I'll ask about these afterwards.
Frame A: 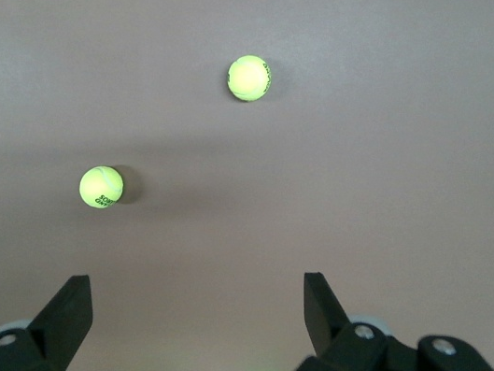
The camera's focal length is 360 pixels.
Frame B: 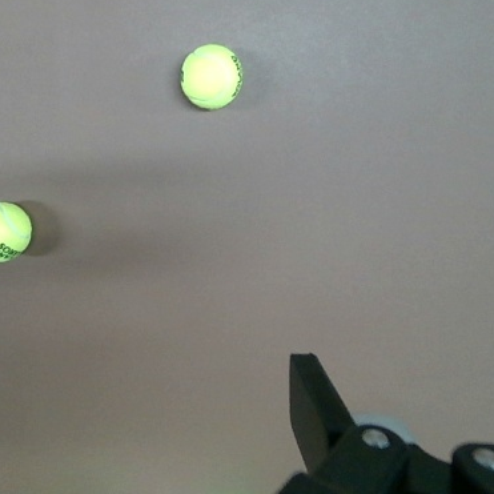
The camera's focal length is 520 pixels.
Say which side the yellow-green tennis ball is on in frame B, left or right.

left

